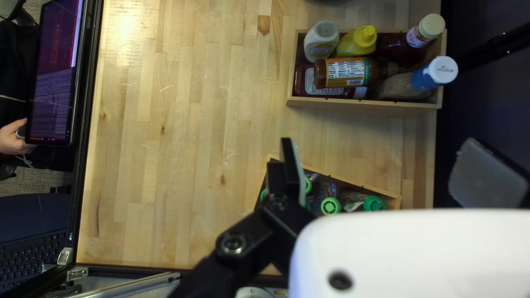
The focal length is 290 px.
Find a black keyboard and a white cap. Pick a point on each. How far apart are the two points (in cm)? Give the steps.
Black keyboard: pixel (32, 252), depth ≈ 80.2 cm
White cap: pixel (442, 69), depth ≈ 42.8 cm
Offset in the image plane ≈ 98.8 cm
Depth offset = 80.2 - 42.8 = 37.4 cm
Total distance = √(offset in the image plane² + depth offset²) = √(98.8² + 37.4²) = 105.6 cm
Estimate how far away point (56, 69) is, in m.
0.675
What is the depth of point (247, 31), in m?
0.654
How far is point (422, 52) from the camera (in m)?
0.509
